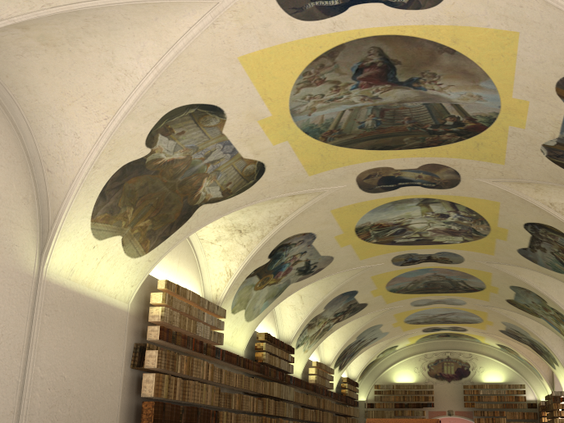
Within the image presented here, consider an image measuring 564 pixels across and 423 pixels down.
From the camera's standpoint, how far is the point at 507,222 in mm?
18778

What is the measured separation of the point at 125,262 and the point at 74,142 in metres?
3.33

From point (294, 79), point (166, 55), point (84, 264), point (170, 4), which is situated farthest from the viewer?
point (84, 264)

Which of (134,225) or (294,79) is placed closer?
(294,79)

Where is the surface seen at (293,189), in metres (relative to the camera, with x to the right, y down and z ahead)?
(0.28, -0.50, 16.58)

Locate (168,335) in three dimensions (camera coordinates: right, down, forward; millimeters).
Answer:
(-2363, 2594, 15394)

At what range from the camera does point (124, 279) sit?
1448 cm

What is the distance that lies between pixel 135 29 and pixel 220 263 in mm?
9632

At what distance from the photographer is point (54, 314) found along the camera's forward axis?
40.3 feet

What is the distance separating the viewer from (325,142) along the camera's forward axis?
1469 cm

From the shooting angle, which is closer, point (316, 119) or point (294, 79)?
point (294, 79)

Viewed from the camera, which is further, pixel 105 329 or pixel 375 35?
pixel 105 329

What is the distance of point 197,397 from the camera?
55.3ft

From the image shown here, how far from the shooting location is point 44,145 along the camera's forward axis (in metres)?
11.8

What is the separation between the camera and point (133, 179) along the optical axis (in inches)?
508

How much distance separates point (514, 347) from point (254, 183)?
27.6 metres

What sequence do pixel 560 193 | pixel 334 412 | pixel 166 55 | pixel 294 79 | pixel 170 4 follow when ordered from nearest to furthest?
pixel 170 4
pixel 166 55
pixel 294 79
pixel 560 193
pixel 334 412

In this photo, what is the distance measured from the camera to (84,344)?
13.2 metres

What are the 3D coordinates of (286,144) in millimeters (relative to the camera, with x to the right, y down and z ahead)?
(93, -1326, 14423)

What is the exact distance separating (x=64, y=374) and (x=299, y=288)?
1157 centimetres

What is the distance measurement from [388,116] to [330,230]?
6609mm

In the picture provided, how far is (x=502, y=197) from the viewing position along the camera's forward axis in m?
17.0

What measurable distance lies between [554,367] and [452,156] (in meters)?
22.1
